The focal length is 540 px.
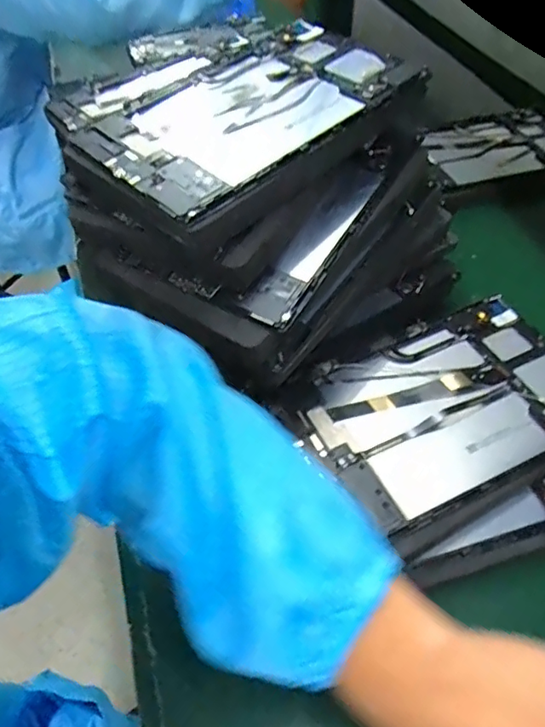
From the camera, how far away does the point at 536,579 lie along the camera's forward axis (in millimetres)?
377

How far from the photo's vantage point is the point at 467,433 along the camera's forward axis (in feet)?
1.326

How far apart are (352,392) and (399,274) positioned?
113mm

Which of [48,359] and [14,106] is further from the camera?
[14,106]

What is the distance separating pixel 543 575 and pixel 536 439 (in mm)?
94

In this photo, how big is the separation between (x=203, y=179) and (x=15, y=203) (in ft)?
2.875

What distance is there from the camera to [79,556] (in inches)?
41.70

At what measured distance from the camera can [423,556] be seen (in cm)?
36.9

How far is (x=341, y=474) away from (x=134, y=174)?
0.251 meters

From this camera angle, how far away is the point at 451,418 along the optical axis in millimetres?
412

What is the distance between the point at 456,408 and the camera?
0.418 meters

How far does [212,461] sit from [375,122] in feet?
0.934

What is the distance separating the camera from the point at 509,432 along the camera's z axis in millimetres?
402

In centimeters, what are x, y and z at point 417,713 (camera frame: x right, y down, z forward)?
(6.4, 15.5, 23.9)

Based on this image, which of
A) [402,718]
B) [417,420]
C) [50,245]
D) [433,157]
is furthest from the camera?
[50,245]

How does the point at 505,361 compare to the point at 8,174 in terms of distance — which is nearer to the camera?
the point at 505,361

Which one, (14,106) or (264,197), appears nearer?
(264,197)

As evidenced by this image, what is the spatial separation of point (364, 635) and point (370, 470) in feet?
0.503

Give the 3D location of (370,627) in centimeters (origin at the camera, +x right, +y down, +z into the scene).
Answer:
(4.5, 12.0, 24.5)

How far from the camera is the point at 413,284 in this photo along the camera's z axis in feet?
1.553

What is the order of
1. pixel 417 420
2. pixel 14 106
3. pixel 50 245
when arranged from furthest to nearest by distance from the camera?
pixel 50 245 → pixel 14 106 → pixel 417 420

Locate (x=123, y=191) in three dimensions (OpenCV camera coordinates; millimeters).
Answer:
(-103, -118, 371)

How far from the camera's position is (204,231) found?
33.7 cm
